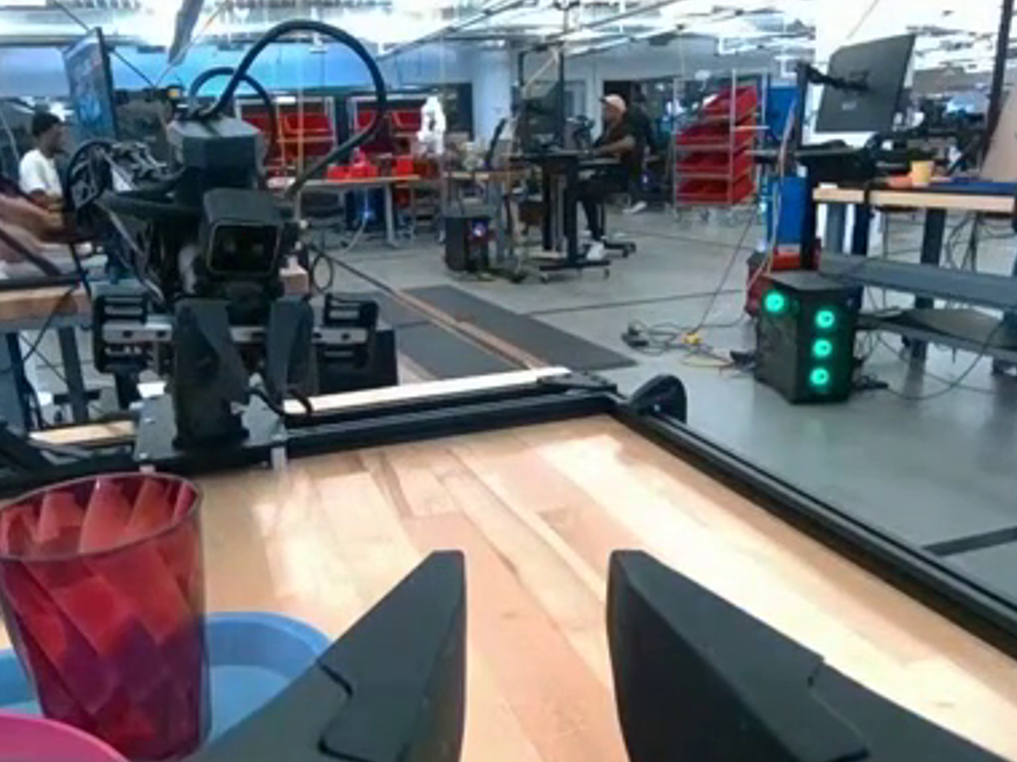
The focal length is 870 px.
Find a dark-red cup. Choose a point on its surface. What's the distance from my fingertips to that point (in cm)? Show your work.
Where the fingertips would meet: pixel (533, 601), depth ≈ 10.9 cm
Dark-red cup: pixel (108, 680), depth ≈ 33.5 cm
Ahead = object depth - fingertip depth = 33.5 - 10.9 = 22.6 cm
Right of the fingertips ≈ -14.3 cm
Down from the fingertips ≈ 6.9 cm
Total distance = √(ahead² + right² + down²) = √(22.6² + (-14.3)² + 6.9²) = 27.6 cm
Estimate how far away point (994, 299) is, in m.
2.868
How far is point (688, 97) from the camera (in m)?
5.194
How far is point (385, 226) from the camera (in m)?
5.242
